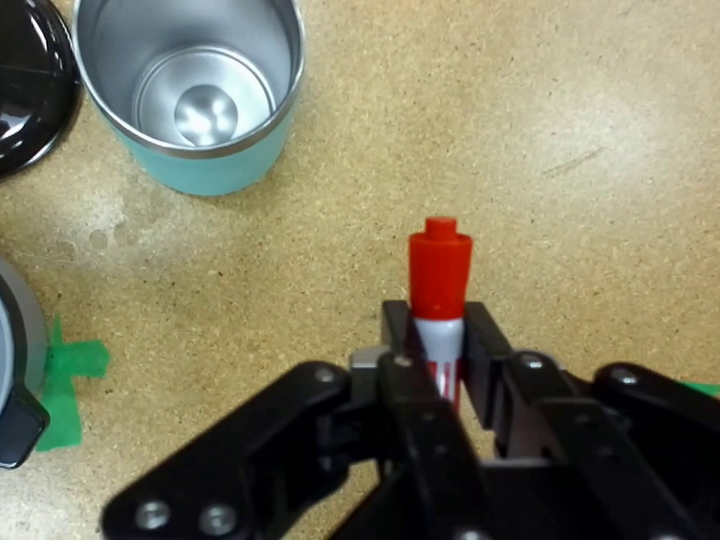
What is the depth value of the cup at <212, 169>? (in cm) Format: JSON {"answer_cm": 23.3}
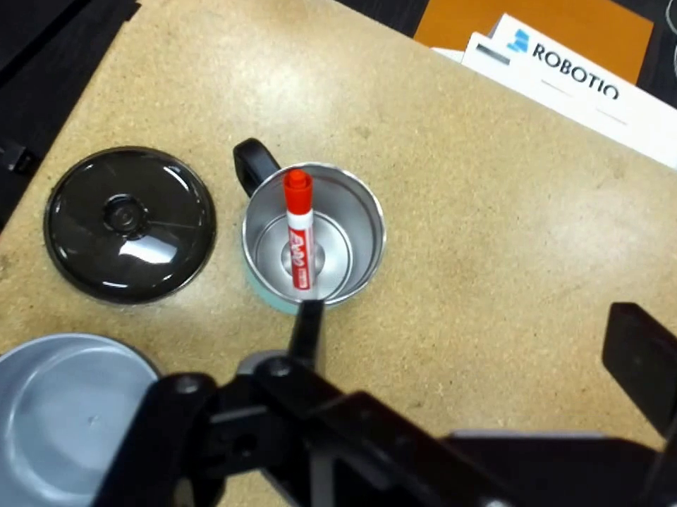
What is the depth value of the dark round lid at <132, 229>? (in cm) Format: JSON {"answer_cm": 38.0}
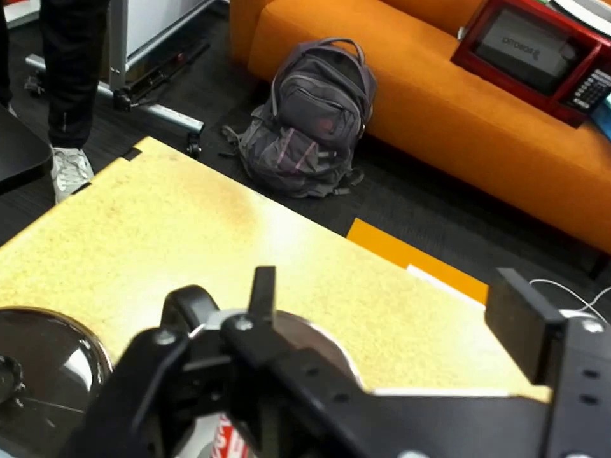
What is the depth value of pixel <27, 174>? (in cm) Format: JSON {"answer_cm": 35.9}
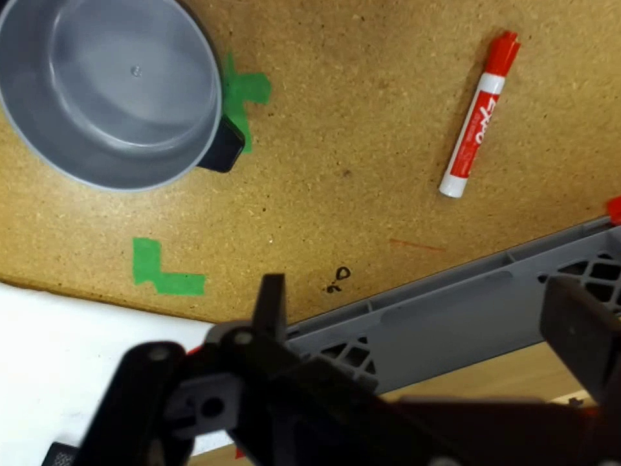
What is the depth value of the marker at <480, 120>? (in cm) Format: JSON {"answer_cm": 33.6}
